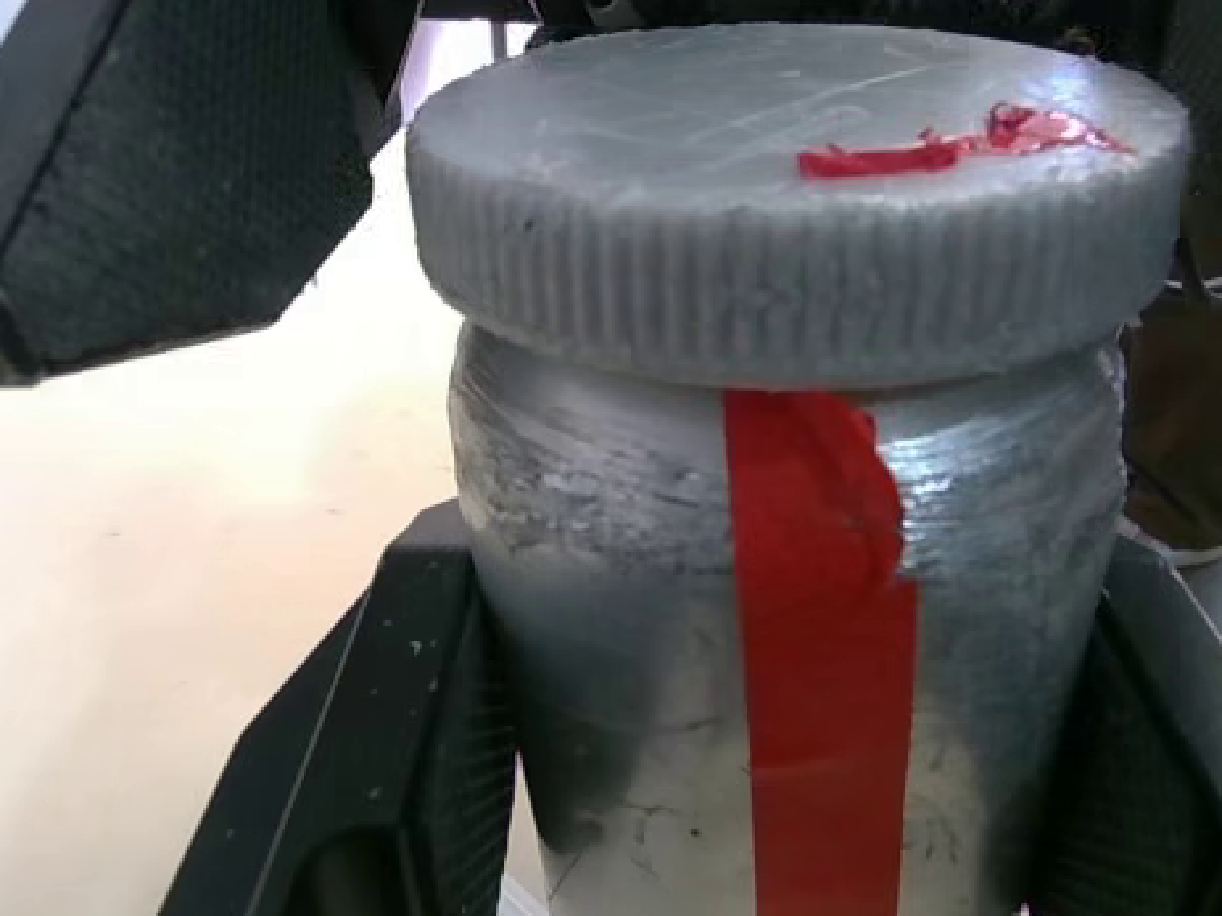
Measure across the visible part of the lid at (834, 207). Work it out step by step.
Real size ≈ 4.4 cm
Opposite edges: (413, 207), (1175, 207)
Apparent size = 1175 - 413 = 762 px
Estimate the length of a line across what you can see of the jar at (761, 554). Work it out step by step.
Real size ≈ 4.1 cm
Opposite edges: (476, 554), (1107, 554)
Apparent size = 1107 - 476 = 631 px
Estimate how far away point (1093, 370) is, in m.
0.06
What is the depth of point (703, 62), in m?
0.07
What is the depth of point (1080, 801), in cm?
7.1
